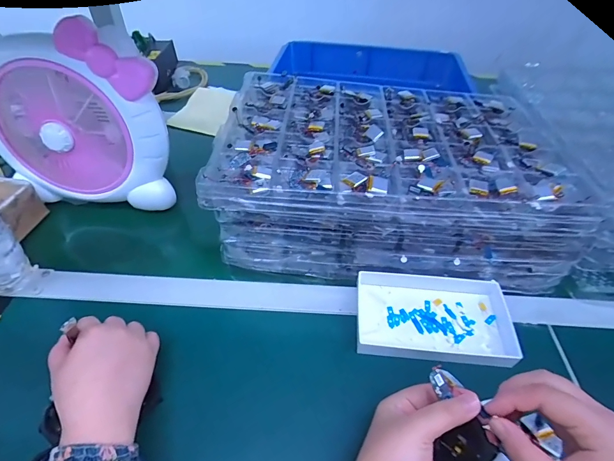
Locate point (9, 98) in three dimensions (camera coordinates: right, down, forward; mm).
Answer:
(-396, -176, 476)

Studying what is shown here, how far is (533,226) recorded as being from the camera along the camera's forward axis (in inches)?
15.70

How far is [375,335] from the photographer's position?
42.0cm

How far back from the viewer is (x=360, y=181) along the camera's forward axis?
41.1 centimetres

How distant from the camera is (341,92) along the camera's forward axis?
577 millimetres

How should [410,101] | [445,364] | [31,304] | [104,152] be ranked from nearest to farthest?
[445,364]
[31,304]
[104,152]
[410,101]

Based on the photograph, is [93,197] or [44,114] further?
[93,197]

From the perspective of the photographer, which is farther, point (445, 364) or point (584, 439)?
point (445, 364)

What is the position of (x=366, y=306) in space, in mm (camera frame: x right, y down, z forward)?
(73, 93, 440)

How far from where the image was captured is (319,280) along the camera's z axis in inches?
18.98

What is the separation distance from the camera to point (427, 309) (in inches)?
17.58

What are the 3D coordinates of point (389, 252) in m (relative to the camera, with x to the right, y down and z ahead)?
(0.103, 0.028, 0.446)

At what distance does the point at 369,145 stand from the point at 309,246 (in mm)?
154

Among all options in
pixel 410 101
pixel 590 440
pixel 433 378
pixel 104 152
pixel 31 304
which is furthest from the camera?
pixel 410 101

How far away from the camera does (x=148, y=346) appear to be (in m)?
0.361

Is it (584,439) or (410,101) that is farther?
(410,101)

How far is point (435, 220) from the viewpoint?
40.0cm

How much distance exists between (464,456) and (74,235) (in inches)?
25.45

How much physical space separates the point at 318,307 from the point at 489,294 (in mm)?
219

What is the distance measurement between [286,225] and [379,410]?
22.3 cm

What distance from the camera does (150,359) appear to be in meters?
0.358

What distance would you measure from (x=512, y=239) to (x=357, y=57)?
26.90 inches

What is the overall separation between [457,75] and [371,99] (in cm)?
40.9
